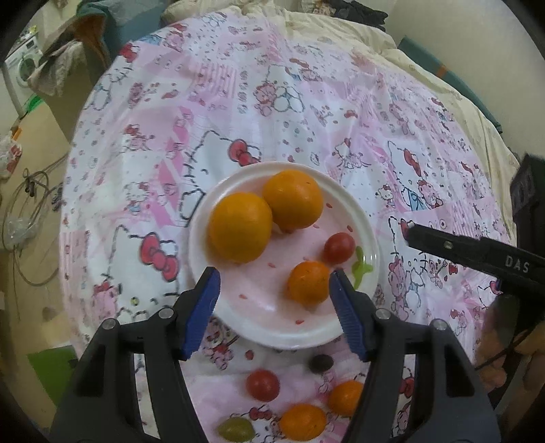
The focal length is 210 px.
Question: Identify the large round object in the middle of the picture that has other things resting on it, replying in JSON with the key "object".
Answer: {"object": "white plate"}

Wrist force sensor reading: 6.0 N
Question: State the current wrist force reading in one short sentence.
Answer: The wrist force sensor reads 6.0 N.

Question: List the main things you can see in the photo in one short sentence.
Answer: I can see a plate, a tablecloth, several round fruit-like items in brown, orange, red, green and black, and the black gripper.

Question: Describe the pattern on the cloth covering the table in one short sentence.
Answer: The cloth has a print of red berries, small flowers and leafy sprigs on a pale background.

Question: What's the camera's distance to the red tomato at [338, 247]? Tell me briefly.
Answer: 20.7 cm, roughly.

